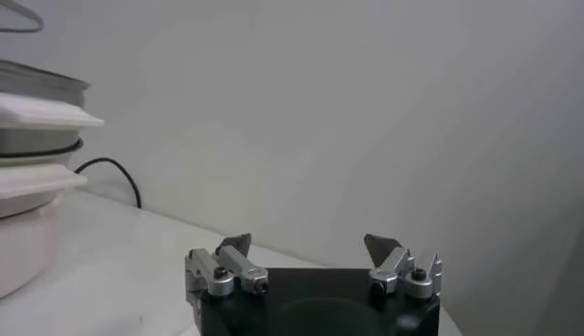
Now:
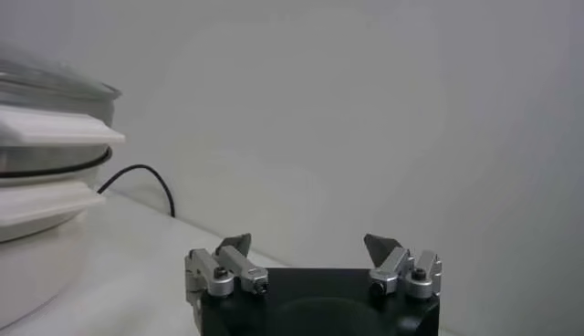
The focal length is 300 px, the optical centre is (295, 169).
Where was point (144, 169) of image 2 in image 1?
[108, 162]
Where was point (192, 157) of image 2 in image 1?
[157, 149]
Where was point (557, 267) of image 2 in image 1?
[475, 223]
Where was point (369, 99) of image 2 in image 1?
[320, 89]
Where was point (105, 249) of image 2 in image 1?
[76, 238]
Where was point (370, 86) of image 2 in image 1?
[320, 78]
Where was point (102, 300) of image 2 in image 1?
[82, 279]
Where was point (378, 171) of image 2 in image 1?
[331, 153]
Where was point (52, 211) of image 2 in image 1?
[42, 187]
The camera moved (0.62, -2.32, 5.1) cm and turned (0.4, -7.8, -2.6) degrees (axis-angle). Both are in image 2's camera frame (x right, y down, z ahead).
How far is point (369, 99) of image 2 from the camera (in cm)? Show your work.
Same point in image 1: (320, 89)
Lens distortion: small
With the camera's turn undone = (320, 89) rotated by (-0.4, 7.8, 2.6) degrees = (365, 92)
Shift in y = 92 - 99 = -7 px, too small to triangulate
Depth: about 46.2 cm
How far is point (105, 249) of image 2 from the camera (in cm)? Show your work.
Same point in image 1: (76, 238)
Lens distortion: small
With the camera's turn undone = (76, 238) rotated by (-0.4, 7.8, 2.6) degrees = (130, 226)
Shift in x = 130 - 105 = 25 px
Pixels from centre = 130 - 295 = -165 px
Depth = (focal length * move right - pixels from centre * move ahead) / shift = (300 * 0.62 - (-165) * 5.1) / 25 = (186 - (-841.5)) / 25 = 1027.5 / 25 = 41.1 cm
